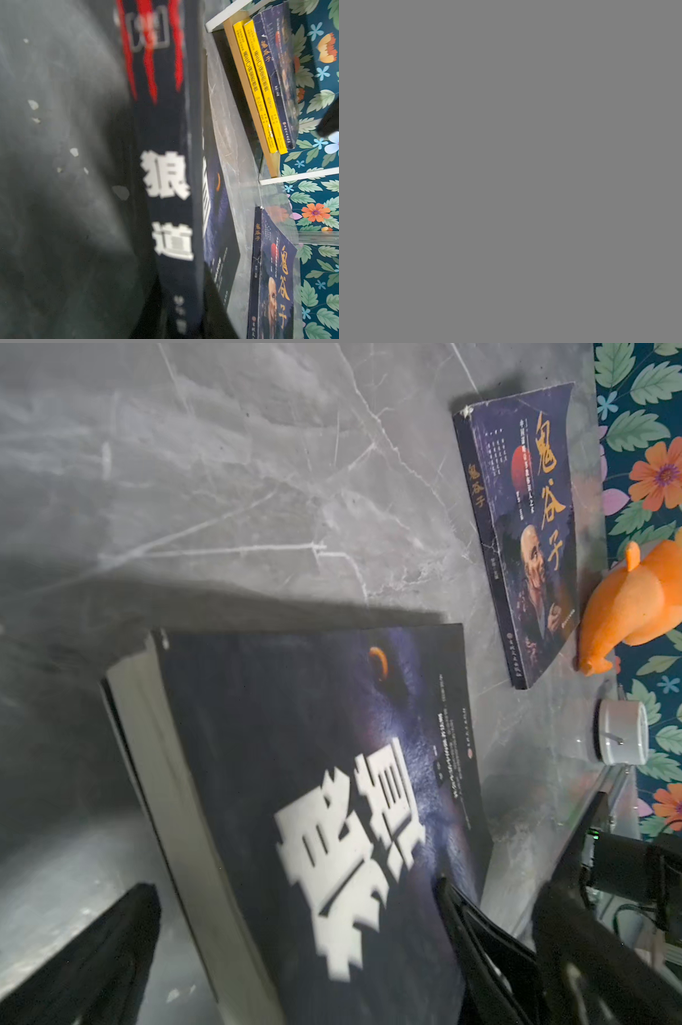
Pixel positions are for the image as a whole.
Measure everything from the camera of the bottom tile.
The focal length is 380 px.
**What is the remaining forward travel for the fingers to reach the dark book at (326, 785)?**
Approximately 0.040 m.

